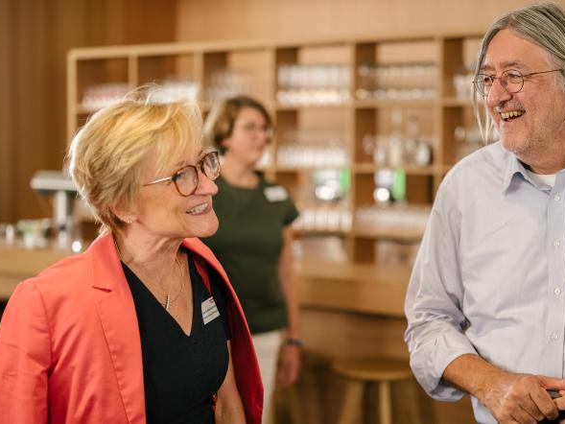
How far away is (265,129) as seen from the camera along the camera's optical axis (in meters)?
3.86

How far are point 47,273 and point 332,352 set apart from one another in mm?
2950

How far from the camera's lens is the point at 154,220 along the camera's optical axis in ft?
6.35

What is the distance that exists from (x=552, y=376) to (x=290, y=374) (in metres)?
2.08

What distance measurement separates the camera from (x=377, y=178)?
649cm

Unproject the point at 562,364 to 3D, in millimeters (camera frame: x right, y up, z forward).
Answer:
(629, -341, 1923)

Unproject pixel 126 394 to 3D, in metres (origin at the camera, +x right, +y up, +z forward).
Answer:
(-0.32, -0.38, 1.79)

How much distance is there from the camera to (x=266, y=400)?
12.3 feet

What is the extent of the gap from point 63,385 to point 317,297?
2839 mm

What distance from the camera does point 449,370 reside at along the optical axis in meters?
2.02

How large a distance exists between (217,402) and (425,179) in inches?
181

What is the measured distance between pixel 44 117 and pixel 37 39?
684 mm

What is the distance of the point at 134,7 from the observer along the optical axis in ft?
27.8

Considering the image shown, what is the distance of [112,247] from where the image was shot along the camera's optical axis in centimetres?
193

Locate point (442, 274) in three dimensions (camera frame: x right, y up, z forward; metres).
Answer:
(0.40, -0.16, 2.15)

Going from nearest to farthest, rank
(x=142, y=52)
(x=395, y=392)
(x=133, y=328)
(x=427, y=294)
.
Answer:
(x=133, y=328), (x=427, y=294), (x=395, y=392), (x=142, y=52)

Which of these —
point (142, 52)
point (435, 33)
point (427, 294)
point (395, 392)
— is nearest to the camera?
point (427, 294)

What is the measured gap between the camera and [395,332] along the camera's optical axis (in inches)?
173

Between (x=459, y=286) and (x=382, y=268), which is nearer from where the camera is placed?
(x=459, y=286)

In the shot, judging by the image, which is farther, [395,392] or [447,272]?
[395,392]

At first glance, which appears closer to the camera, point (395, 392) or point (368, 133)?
point (395, 392)

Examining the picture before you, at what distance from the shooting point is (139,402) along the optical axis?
5.89 ft

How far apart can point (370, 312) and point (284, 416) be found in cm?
81
